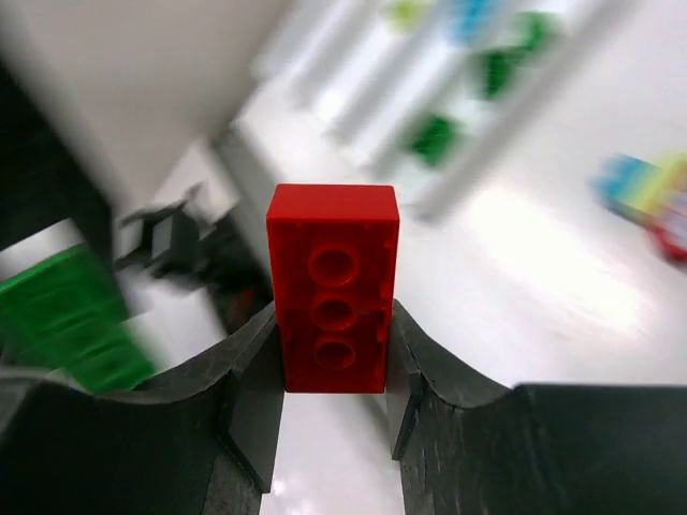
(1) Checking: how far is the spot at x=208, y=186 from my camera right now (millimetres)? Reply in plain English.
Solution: The camera sees the spot at x=208, y=186 at a depth of 654 mm.
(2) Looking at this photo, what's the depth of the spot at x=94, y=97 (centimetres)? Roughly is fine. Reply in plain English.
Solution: Seen from the camera, the spot at x=94, y=97 lies at a depth of 60 cm.
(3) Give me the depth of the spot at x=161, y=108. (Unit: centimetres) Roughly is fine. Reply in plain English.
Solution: Relative to the camera, the spot at x=161, y=108 sits at a depth of 66 cm.
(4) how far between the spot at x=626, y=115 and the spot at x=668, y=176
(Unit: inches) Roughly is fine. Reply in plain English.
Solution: The distance separating the spot at x=626, y=115 and the spot at x=668, y=176 is roughly 3 in.
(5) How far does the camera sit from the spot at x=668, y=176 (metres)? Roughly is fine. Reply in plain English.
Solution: The spot at x=668, y=176 sits 0.28 m from the camera.
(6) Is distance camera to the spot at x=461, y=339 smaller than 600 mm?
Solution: yep
